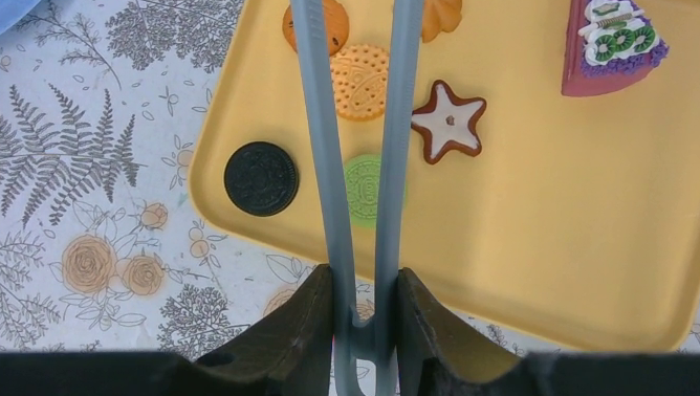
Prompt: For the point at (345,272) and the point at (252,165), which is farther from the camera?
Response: That's the point at (252,165).

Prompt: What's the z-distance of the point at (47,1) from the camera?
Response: Maybe 335 mm.

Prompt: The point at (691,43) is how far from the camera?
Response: About 263 mm.

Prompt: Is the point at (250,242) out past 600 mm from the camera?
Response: no

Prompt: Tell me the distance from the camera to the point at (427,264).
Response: It's roughly 272 mm from the lens.

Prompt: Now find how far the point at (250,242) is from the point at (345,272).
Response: Around 149 mm, point to point.

